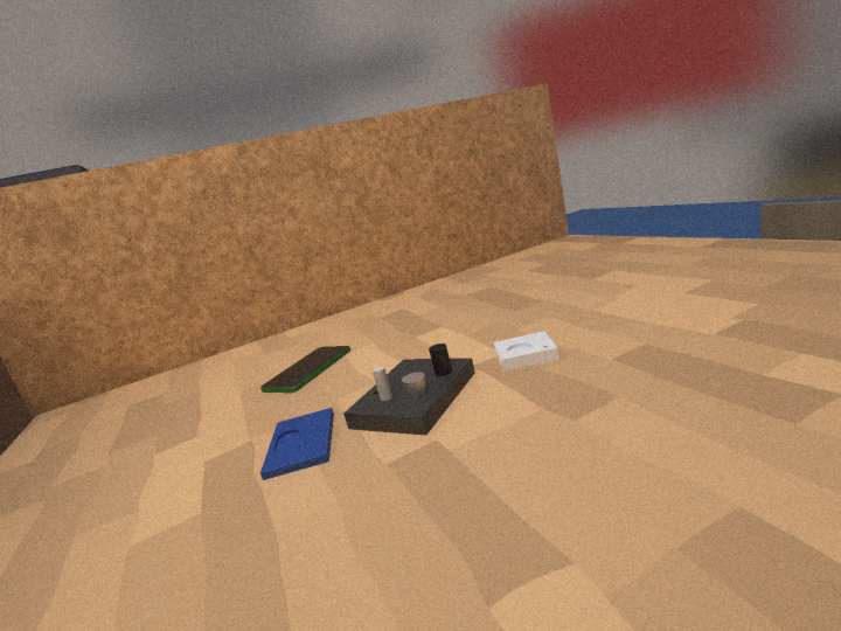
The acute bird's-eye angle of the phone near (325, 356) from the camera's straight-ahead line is 31 deg.
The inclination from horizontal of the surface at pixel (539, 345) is 1 deg.
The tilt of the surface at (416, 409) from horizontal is 0 deg.
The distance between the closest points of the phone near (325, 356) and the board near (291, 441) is 97 mm.
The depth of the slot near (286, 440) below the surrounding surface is 3 mm.
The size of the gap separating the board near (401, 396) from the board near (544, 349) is 32 mm.
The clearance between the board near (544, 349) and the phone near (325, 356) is 247 mm.
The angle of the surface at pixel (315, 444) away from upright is 90 deg.
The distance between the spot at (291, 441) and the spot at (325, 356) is 235 mm.
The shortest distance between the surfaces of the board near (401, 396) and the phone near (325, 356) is 143 mm.
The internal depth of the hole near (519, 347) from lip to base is 5 mm.
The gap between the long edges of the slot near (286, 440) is 24 mm.
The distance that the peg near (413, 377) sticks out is 17 mm.
